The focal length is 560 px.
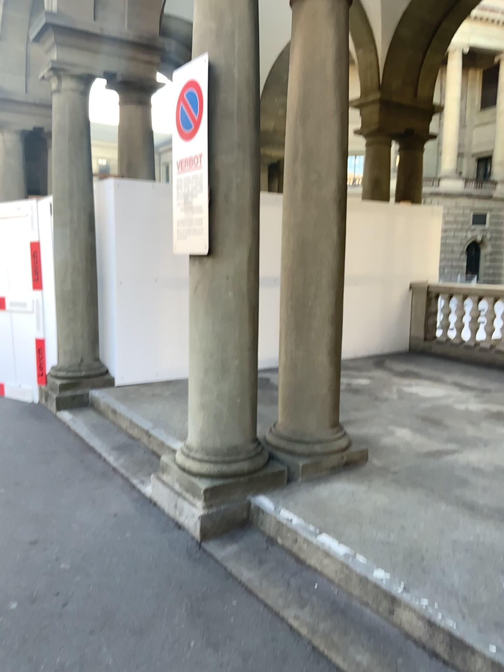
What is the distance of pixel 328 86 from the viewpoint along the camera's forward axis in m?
3.36

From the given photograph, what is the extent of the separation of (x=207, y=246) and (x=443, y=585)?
6.56 feet

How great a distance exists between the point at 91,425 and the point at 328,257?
266cm

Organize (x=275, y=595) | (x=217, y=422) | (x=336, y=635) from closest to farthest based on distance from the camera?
(x=336, y=635)
(x=275, y=595)
(x=217, y=422)

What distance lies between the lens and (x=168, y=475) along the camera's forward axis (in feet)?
11.3

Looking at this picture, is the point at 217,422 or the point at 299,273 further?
the point at 299,273

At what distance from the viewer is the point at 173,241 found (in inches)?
129

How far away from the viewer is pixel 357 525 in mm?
2814

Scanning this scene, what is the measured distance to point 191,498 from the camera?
3.17 metres

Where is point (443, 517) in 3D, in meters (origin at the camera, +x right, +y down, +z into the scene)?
(0.98, 0.96, 2.87)

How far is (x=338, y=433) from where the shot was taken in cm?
370

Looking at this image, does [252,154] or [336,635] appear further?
[252,154]

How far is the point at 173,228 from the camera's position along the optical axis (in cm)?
329

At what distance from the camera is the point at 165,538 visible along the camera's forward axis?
3.00 metres

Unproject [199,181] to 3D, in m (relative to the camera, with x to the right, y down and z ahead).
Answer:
(-0.29, -0.82, 3.12)

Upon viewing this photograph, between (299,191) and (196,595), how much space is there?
232 cm

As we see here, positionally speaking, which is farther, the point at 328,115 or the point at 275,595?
the point at 328,115

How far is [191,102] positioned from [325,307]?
145cm

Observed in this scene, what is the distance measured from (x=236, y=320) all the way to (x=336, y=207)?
0.98 metres

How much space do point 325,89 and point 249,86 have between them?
0.54 meters

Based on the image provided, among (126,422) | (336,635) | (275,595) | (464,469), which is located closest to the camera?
(336,635)

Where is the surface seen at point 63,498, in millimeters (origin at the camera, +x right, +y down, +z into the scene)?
(-1167, 1057, 3488)

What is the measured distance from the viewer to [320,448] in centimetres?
352
